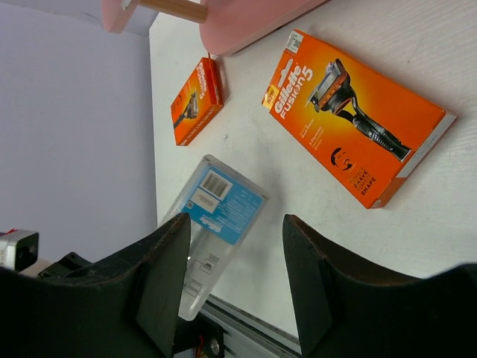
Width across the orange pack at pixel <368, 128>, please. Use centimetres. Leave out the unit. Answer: 9.7
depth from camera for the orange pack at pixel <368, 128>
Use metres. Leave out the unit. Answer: 0.257
